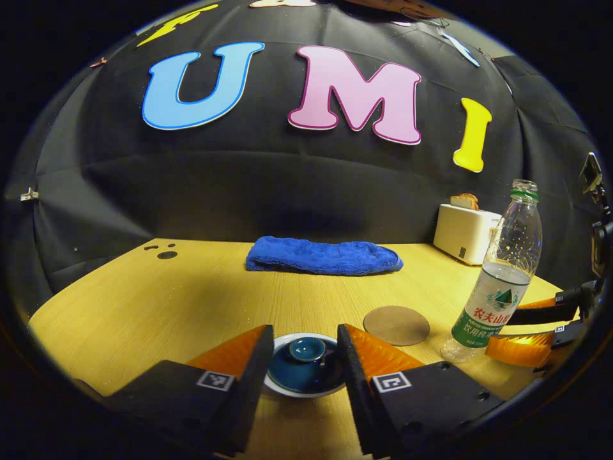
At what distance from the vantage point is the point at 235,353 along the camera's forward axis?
93mm

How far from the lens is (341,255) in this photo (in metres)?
0.468

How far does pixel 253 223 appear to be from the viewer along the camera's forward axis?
20.61 inches

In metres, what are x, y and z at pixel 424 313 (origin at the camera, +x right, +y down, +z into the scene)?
(0.180, 0.142, 0.248)

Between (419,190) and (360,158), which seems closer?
(360,158)

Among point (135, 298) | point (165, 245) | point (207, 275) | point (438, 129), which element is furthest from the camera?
point (165, 245)

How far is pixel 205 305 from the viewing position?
0.859ft

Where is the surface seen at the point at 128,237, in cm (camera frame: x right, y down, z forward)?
(-58.6, 2.6, 48.1)

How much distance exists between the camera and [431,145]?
1.438 feet

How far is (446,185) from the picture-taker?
19.35 inches

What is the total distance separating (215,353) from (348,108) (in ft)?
1.758

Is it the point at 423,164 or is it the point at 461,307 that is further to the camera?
the point at 423,164

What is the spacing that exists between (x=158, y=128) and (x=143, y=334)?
0.494 metres

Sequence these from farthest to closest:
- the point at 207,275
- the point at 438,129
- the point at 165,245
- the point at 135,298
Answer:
the point at 165,245 → the point at 438,129 → the point at 207,275 → the point at 135,298

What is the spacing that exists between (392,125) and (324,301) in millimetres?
480

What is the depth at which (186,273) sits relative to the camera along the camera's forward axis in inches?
13.87

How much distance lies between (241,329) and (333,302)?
14.7cm

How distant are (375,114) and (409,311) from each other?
48.7 centimetres

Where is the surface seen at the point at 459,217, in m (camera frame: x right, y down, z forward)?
(0.424, -0.041, 0.450)

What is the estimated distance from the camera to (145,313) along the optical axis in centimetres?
20.4

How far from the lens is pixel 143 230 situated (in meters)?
0.505

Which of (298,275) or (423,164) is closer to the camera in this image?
(298,275)

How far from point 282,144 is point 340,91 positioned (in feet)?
0.692
